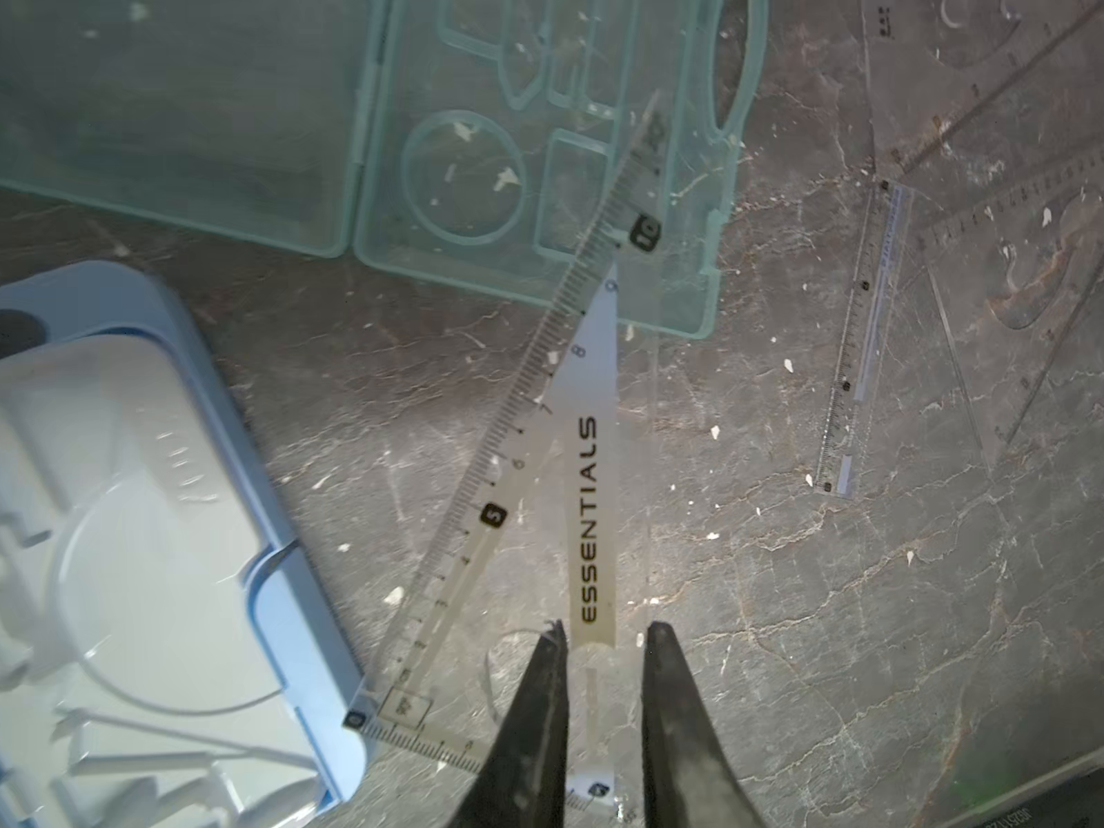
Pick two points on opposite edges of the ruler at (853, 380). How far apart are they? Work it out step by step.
Real size ≈ 15.8 cm
Edges: (830, 494), (893, 184)
Apparent size = sqrt((893 - 830)^2 + (494 - 184)^2) = 316 px
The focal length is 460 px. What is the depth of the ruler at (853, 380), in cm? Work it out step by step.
Depth = focal length * real size / apparent size = 460 * 15.8 / 316 = 23.0 cm
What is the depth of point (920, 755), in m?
0.263
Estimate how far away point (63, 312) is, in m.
0.144
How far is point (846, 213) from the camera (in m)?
0.240
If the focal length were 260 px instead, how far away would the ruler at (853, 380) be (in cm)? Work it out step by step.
Depth = focal length * real size / apparent size = 260 * 15.8 / 316 = 13.0 cm
